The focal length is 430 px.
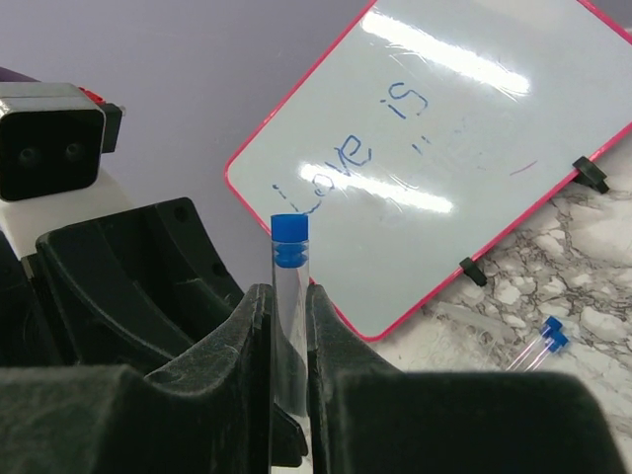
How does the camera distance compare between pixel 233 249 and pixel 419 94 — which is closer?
pixel 419 94

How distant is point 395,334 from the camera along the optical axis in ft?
1.713

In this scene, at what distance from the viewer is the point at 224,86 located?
1.956 ft

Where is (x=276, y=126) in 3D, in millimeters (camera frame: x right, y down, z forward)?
(-51, -138, 540)

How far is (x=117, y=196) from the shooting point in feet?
0.672

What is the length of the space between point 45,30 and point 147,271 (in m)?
0.461

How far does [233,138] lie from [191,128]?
2.42 inches

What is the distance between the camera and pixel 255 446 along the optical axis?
8.5 centimetres

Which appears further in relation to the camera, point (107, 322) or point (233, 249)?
point (233, 249)

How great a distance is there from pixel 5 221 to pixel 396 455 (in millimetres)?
192

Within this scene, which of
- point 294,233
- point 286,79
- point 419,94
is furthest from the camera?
point 286,79

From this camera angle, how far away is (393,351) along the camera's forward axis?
510 millimetres

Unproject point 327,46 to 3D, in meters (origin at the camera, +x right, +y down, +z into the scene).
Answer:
(0.017, -0.287, 0.648)

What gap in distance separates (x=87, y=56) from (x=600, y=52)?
57.2 cm

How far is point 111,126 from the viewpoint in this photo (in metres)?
0.194

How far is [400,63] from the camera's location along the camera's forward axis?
0.492 m

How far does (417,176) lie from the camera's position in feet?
1.610
